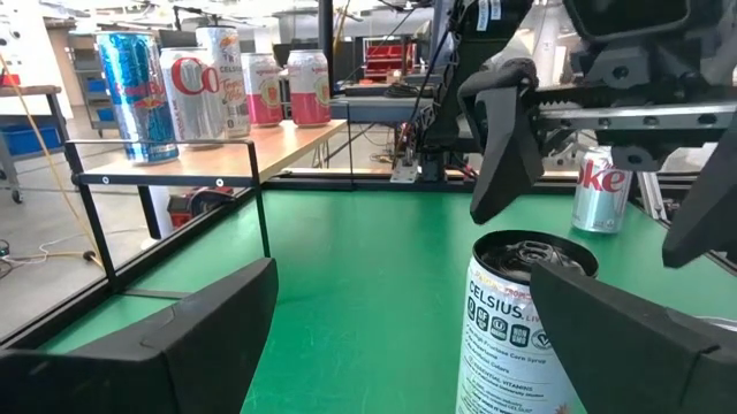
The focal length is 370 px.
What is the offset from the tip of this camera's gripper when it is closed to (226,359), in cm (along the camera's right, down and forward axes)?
(-4.0, 1.1, -3.4)

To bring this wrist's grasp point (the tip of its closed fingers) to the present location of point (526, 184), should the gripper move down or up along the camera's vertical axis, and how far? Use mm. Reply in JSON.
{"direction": "up", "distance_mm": 33}

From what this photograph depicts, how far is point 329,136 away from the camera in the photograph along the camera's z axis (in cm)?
59.0

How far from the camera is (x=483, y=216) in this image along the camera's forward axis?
0.601 feet

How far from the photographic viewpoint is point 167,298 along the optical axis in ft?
1.381

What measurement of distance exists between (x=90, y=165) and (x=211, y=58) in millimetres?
191

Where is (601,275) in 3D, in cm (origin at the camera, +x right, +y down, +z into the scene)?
(27.2, 7.7, 43.8)

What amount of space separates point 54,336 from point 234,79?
355 mm

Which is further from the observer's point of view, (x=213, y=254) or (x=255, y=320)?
(x=213, y=254)

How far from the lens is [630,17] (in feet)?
0.538

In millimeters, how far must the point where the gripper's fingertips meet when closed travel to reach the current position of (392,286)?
329

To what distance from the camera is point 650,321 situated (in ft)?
0.227

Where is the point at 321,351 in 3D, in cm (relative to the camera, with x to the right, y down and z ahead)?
(-4.5, 12.7, 33.6)

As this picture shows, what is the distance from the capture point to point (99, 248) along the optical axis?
411 mm

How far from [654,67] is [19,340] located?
51.7 centimetres

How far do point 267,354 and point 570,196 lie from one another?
2.005 feet

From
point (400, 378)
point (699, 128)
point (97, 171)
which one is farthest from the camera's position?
point (97, 171)

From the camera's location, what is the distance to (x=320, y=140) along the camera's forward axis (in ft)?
1.785

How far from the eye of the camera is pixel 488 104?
199 mm

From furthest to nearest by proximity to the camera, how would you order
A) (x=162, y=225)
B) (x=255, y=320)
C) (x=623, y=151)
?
(x=162, y=225) > (x=623, y=151) > (x=255, y=320)

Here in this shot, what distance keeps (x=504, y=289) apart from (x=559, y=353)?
2.21 inches

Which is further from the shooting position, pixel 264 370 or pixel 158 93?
pixel 158 93

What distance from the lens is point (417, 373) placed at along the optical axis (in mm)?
308

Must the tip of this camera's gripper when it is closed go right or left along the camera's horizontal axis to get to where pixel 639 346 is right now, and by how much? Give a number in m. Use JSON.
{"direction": "right", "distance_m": 0.041}

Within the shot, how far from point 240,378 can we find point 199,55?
47.4 centimetres

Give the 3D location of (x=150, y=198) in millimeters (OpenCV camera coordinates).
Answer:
(-1407, -79, 2353)

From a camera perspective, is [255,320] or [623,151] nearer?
[255,320]
